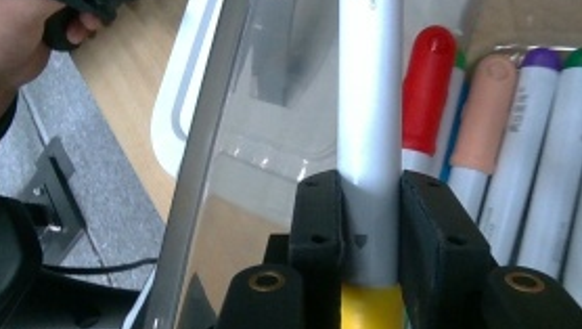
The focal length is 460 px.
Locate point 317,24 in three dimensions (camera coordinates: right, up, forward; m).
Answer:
(0.014, 0.073, 0.242)

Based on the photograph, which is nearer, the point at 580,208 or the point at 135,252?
the point at 580,208

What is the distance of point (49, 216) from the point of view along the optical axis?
1.409 metres

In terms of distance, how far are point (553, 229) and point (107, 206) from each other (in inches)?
50.60

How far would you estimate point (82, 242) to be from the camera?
4.340 feet

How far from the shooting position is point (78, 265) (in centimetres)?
131.0

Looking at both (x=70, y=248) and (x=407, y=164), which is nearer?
(x=407, y=164)

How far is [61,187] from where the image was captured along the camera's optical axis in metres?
1.399

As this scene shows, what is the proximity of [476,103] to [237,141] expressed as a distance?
0.133 meters

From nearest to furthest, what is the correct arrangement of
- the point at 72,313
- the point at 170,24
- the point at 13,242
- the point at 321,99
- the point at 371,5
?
1. the point at 371,5
2. the point at 321,99
3. the point at 170,24
4. the point at 13,242
5. the point at 72,313

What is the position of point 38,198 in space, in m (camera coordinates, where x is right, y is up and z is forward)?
(-0.777, -0.106, 1.456)

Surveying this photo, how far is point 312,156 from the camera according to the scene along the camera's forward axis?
0.229 meters

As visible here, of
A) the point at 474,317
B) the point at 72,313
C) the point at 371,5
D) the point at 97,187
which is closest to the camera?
the point at 474,317

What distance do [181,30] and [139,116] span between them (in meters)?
0.065

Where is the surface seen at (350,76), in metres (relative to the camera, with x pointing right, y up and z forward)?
(0.013, 0.019, 0.097)

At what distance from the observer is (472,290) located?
69 mm

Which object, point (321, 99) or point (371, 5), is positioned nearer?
point (371, 5)

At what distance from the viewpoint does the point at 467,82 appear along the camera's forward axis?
0.596ft

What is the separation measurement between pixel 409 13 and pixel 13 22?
25.1 cm

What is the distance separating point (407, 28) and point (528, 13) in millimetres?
53

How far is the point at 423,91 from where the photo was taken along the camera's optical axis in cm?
17.3

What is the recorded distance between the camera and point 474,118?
0.174 m
